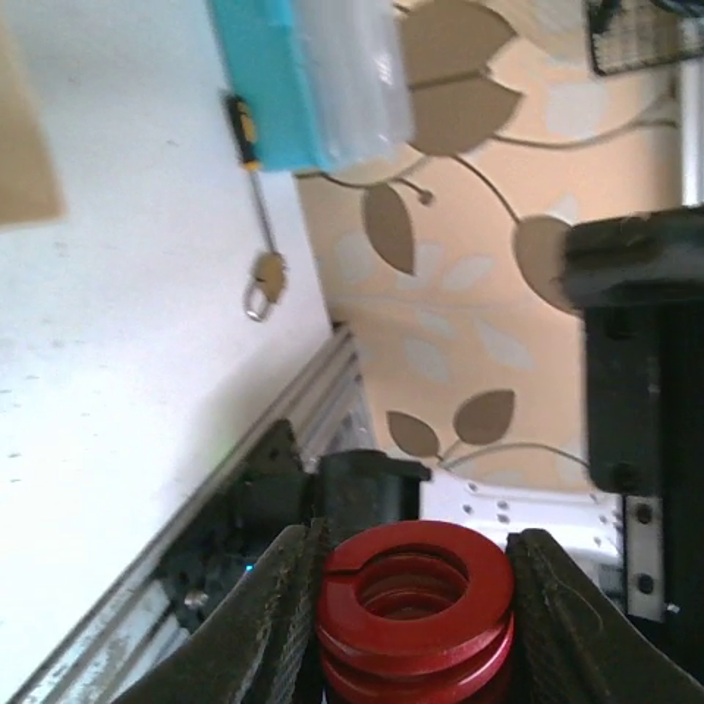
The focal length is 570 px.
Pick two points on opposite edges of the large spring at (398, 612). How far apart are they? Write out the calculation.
Real span ≈ 2.7 cm
Opposite edges: (317, 612), (509, 612)
Apparent span = 509 − 317 = 192 px
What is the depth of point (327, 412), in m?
0.647
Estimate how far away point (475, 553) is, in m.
0.091
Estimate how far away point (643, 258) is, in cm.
11.4
